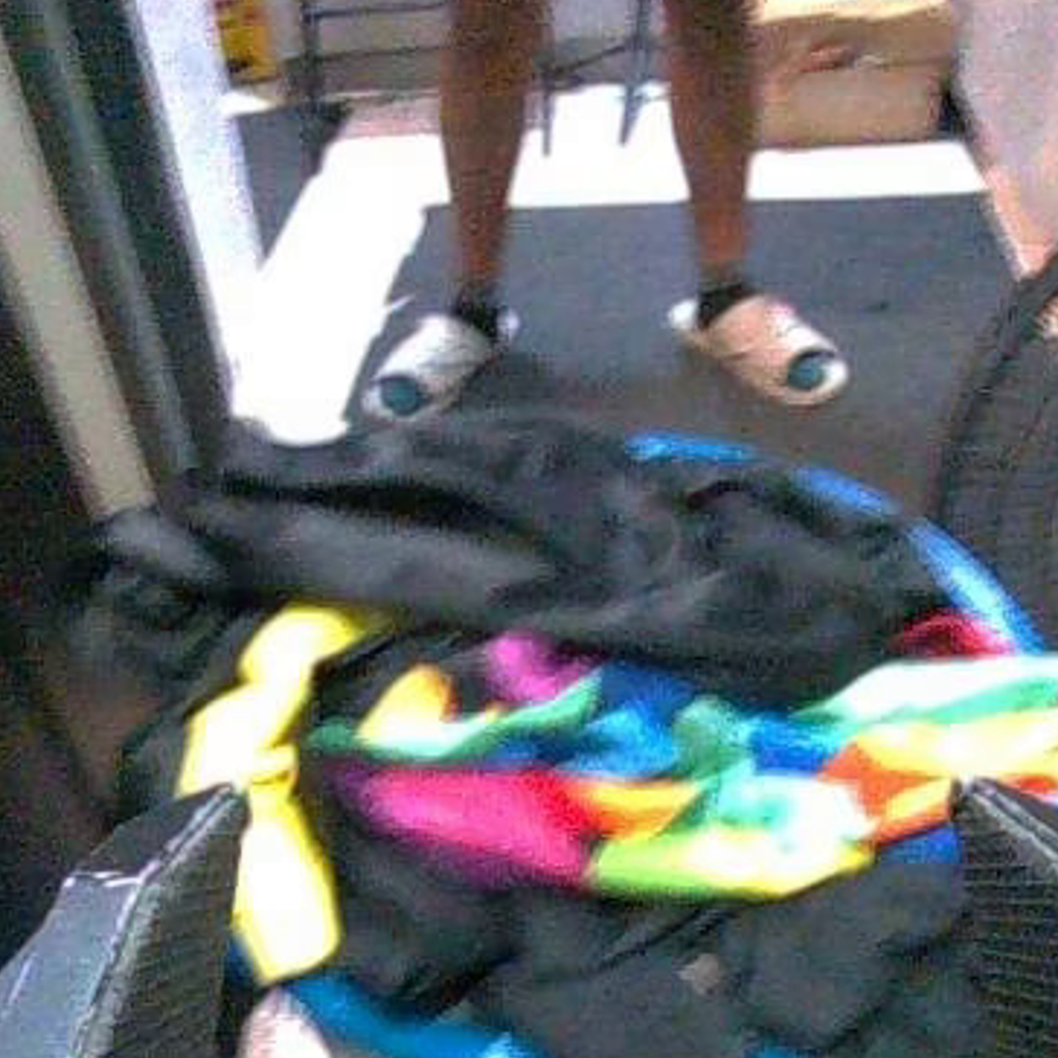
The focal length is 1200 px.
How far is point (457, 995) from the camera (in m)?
0.334
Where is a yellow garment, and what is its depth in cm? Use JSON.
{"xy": [286, 925], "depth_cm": 34.3}
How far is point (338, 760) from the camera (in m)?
0.358
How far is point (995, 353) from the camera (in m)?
0.516
